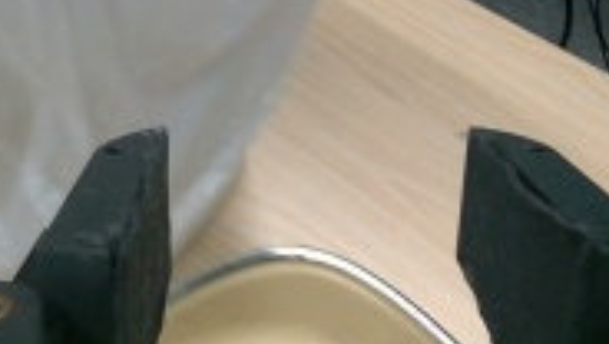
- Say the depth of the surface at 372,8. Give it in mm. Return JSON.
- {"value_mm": 502}
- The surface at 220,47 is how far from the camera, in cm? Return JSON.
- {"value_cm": 23.6}
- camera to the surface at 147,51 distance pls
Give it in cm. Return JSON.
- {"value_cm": 21.3}
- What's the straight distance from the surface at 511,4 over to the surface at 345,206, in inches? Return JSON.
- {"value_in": 48.1}
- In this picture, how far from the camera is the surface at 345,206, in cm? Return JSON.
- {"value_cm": 39.7}
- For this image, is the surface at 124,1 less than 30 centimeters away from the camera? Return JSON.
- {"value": true}
